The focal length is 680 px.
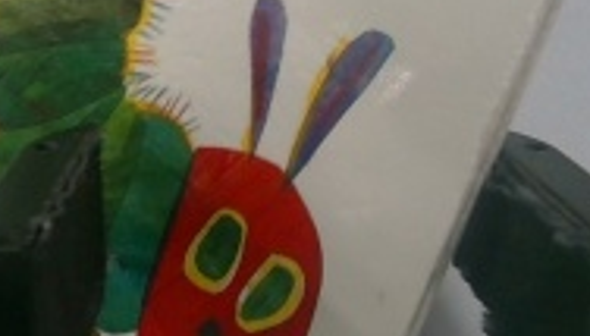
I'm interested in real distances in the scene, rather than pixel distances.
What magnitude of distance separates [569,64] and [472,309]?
5.8 centimetres

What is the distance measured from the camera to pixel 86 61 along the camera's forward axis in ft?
0.298

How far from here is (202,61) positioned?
83 millimetres

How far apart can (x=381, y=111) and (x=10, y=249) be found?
4.1 cm

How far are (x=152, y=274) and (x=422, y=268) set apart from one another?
0.036 metres

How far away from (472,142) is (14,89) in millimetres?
66

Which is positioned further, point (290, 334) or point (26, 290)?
point (290, 334)

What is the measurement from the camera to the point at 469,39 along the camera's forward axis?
0.072m

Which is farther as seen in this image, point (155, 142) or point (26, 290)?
point (155, 142)

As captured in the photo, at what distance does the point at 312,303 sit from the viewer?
0.083 m

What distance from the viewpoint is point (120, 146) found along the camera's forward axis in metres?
0.090

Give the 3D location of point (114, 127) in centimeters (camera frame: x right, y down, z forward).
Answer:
(-2.4, -0.5, 9.0)

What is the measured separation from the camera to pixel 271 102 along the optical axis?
0.080 metres

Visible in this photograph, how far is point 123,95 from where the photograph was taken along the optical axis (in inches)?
3.48

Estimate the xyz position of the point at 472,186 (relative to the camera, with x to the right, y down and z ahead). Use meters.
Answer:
(0.018, 0.002, 0.074)

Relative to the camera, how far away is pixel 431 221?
0.249 ft

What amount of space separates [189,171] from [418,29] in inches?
1.30

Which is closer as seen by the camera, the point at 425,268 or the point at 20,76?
the point at 425,268

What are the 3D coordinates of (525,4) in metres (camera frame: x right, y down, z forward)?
(0.023, -0.017, 0.071)

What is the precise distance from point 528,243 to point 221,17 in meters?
0.043

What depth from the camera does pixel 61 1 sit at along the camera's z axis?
3.58 inches
